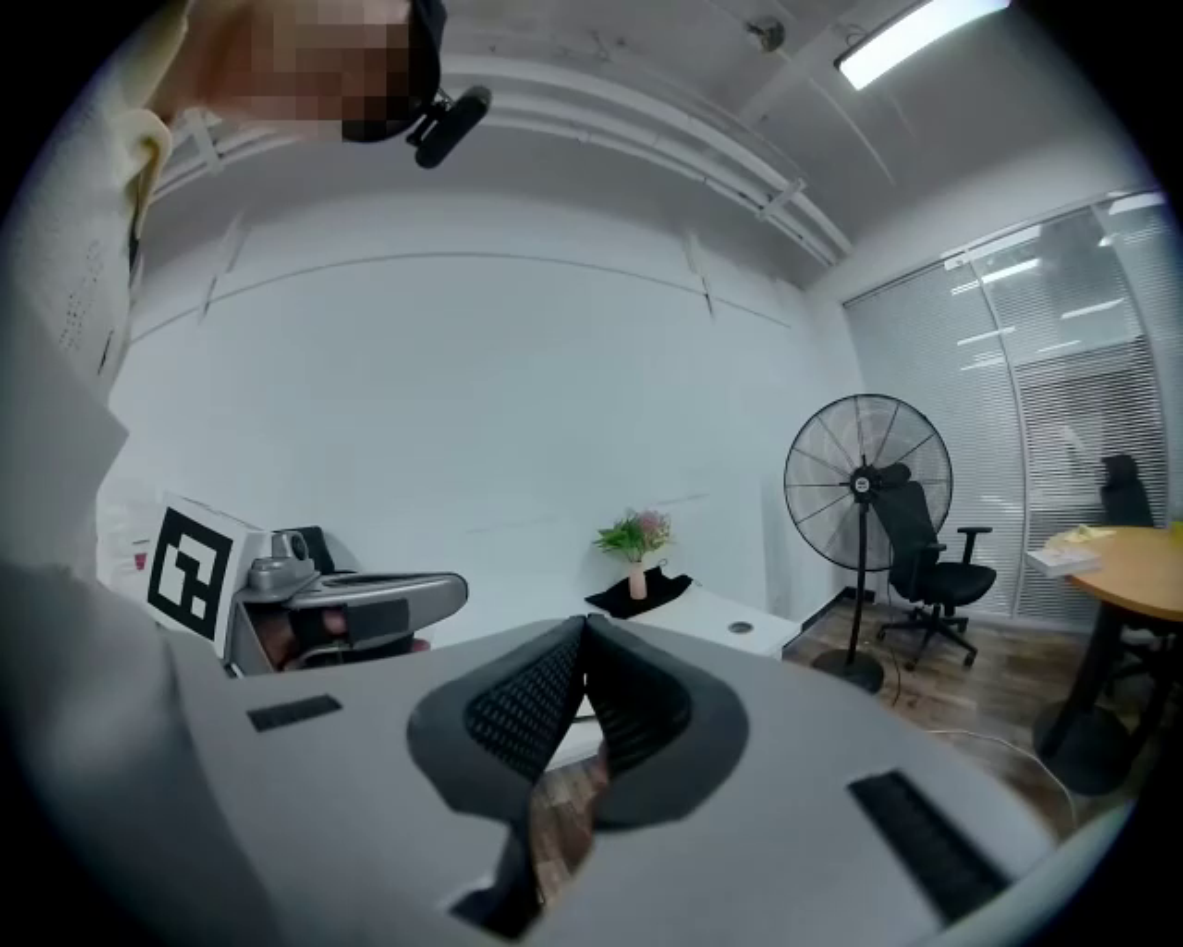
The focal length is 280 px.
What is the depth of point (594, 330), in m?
1.053
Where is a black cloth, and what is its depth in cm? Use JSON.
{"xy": [662, 590], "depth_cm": 92.5}
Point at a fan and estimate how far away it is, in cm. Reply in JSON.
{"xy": [836, 491], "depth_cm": 103.8}
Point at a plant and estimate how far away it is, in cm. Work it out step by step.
Pixel: (638, 533)
Endpoints: (610, 552), (665, 515)
Size in pixels = sqrt((665 - 610)^2 + (552 - 515)^2) = 66 px
True size ≈ 22.4 cm
Distance = focal length * true size / size in pixels = 280 * 22.4 / 66 = 95.0 cm
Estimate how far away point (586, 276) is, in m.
1.060
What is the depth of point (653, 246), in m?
1.224
